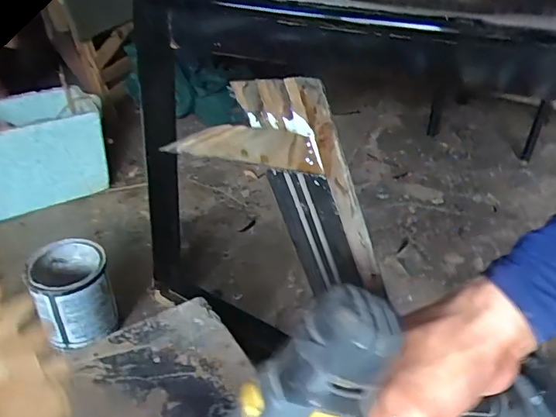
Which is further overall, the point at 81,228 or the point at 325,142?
the point at 81,228

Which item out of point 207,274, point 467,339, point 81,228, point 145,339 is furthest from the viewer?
point 81,228

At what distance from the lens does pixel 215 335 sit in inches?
23.23

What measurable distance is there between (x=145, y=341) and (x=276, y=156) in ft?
1.245

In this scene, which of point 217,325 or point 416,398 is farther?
point 217,325

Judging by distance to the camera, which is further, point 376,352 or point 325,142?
point 325,142

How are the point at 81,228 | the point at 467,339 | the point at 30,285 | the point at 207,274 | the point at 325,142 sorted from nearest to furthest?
the point at 467,339 → the point at 325,142 → the point at 30,285 → the point at 207,274 → the point at 81,228

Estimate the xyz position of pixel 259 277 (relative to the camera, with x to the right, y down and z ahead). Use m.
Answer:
(-0.049, 0.186, 1.308)

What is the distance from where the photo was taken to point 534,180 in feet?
5.507

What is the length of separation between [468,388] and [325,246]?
0.149m

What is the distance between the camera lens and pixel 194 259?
4.335 feet

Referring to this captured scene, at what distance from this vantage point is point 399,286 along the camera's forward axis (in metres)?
1.266

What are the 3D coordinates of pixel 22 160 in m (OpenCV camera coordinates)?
(-0.764, -0.142, 1.454)

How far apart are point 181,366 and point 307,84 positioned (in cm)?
38.2

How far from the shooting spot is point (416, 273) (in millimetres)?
1312

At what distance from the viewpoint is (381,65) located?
3.502 ft

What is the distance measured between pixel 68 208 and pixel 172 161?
575 mm

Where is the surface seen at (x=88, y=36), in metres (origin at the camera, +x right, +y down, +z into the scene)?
(-0.727, -0.662, 1.872)

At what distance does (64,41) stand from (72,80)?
297mm

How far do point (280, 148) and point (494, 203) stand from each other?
1.443m

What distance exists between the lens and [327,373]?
0.775 ft

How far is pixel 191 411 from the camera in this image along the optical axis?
1.662 ft

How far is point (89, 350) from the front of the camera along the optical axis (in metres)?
0.565
